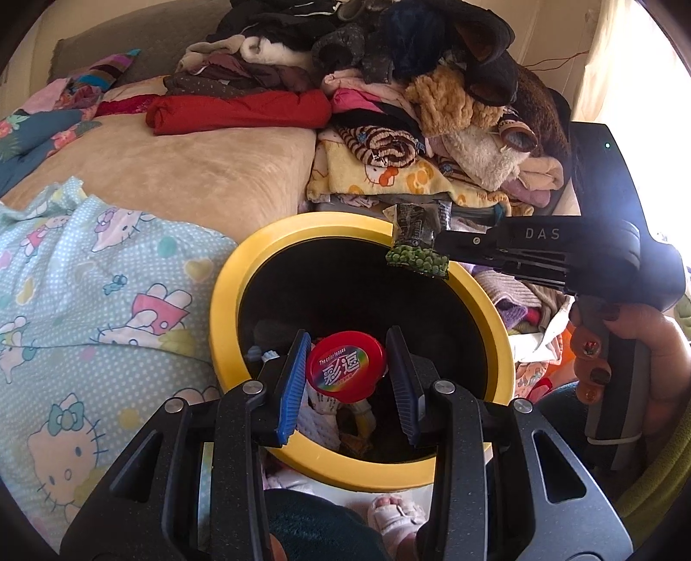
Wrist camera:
**Is the surface at [446, 341] at a shallower depth than the surface at [531, 326]? Return JSON.**
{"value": true}

**Please compute the straight-line distance between the surface at [155, 171] and the surface at [211, 257]. [centimetres] Return JSON.**
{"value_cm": 28.6}

**9 centimetres: is the surface at [418, 254] farther than that from the camera? Return JSON.**
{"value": true}

**Depth reading at the surface at [458, 99] (centimetres)? Return JSON.**
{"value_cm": 54.0}

**What's the depth of the surface at [358, 476] in this frame (centimetres)? Return JSON.**
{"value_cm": 11.2}

**Depth of the surface at [211, 257] from the viewer (centimetres)? Return JSON.**
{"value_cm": 23.9}

**Guess how far the surface at [155, 171] is from the lens. [centimetres] Return JSON.**
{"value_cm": 35.5}

**what is distance between the surface at [531, 326] and the surface at [358, 476]
[centimetres] Return JSON.**
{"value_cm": 58.1}

